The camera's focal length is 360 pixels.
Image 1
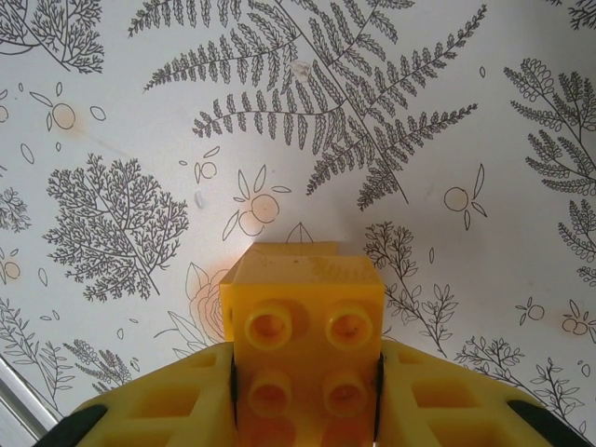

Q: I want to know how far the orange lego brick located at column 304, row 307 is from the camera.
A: 7.8 centimeters
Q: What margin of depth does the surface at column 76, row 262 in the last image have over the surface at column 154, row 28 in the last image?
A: 2.7 centimeters
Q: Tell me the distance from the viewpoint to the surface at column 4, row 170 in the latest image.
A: 14.2 centimeters
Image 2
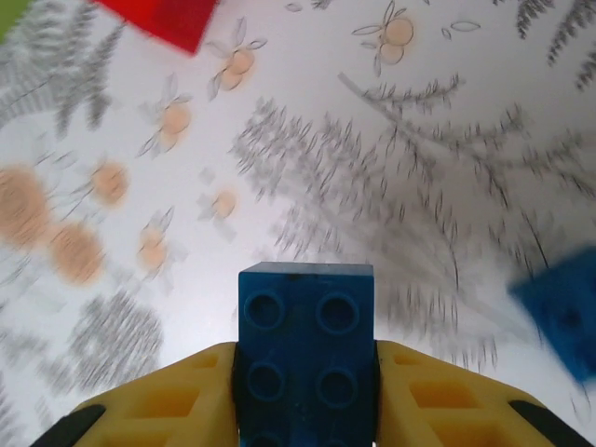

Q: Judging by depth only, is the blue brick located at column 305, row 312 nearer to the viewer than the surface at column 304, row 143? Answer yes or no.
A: Yes
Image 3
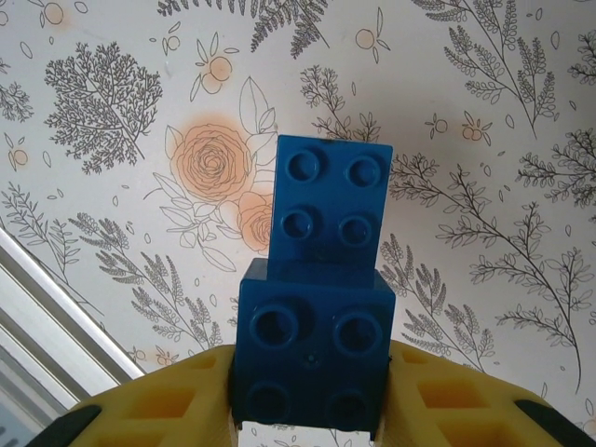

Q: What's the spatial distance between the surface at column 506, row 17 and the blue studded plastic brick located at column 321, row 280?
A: 15.1 centimeters
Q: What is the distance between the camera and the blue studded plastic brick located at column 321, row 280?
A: 8.1 centimeters
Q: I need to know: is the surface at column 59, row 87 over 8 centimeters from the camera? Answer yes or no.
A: Yes
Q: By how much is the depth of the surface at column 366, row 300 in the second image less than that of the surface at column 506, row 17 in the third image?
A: 7.1 centimeters
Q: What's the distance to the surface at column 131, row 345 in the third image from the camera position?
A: 20.7 centimeters
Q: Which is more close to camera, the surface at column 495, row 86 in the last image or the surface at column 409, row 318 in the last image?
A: The surface at column 495, row 86 in the last image
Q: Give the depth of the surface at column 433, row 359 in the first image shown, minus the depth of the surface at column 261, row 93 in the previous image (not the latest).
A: -6.5 centimeters
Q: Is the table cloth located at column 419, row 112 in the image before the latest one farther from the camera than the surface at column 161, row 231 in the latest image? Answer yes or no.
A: No
